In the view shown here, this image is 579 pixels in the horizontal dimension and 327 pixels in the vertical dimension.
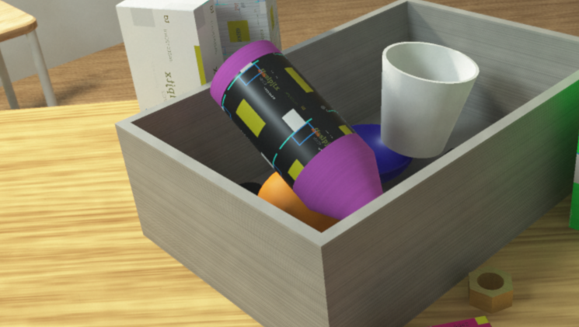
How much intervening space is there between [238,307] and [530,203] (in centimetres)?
26.5

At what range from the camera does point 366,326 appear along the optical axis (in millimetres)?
521

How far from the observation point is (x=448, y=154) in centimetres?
53.2

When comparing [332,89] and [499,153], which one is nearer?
[499,153]

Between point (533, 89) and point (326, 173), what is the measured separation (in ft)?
1.04

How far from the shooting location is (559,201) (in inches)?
26.25

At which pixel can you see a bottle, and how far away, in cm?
[297, 130], 54.0 cm

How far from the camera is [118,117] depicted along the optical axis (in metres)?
0.91

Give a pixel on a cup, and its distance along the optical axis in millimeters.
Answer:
(422, 102), 658 millimeters

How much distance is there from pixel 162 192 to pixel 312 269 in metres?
0.19

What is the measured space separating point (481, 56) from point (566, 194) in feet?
0.59

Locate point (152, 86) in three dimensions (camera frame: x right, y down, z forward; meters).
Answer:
(-0.140, -0.078, 0.747)

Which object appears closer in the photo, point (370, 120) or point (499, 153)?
point (499, 153)

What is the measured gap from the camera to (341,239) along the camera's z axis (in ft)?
1.53

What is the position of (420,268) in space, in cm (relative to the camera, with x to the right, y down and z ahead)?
(9.8, 7.8, 54.4)

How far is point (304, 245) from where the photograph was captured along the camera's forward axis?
47.0cm

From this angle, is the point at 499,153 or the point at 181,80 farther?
the point at 181,80

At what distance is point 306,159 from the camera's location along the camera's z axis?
1.753ft

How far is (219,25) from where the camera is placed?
0.73 meters
